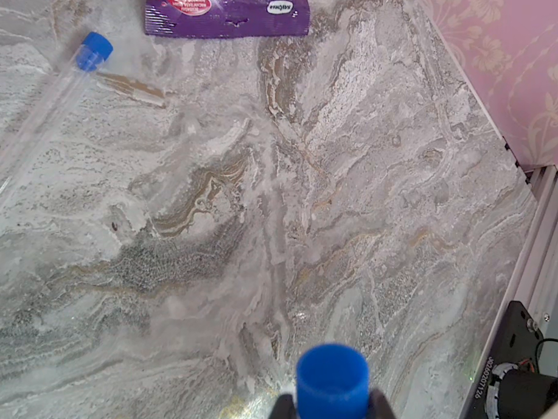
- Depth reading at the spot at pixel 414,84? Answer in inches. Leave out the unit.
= 16.5
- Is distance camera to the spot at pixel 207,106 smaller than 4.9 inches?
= no
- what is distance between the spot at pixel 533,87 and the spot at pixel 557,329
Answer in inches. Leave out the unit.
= 11.8
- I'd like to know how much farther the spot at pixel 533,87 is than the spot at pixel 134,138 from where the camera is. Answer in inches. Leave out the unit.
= 8.3
